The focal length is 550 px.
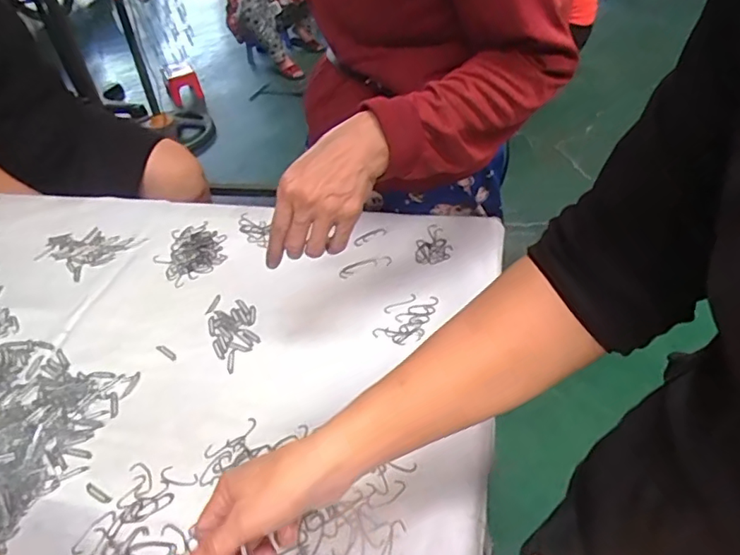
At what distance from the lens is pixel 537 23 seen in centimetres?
48.3

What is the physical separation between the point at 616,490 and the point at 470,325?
151mm

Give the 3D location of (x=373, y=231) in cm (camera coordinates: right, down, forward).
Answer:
(0.5, -6.2, 73.6)

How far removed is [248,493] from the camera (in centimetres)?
35.5

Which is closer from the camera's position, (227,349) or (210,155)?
(227,349)

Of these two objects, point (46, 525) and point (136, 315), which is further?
point (136, 315)

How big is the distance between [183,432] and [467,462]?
26.8 cm

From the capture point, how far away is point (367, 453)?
0.358m

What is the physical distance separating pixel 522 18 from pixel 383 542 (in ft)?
1.488

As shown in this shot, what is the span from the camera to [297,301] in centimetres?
65.3

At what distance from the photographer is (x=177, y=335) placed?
63.3 centimetres

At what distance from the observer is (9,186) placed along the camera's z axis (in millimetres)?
972

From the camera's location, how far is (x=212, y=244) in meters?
0.747

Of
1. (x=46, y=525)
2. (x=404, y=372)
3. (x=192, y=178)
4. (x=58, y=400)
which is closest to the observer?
(x=404, y=372)

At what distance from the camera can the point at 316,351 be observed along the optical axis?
594mm

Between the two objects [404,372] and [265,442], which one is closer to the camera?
[404,372]

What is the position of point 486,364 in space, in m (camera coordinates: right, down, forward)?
(0.074, 0.055, 0.353)

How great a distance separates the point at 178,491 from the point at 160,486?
1.8 cm

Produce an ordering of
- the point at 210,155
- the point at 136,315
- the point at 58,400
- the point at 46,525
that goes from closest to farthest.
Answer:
the point at 46,525, the point at 58,400, the point at 136,315, the point at 210,155

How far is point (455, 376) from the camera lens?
0.354m

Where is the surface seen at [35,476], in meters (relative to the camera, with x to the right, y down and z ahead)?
(-0.310, 0.184, 0.516)

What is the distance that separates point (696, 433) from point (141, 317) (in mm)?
578

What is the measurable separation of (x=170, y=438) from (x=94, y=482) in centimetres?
7.4
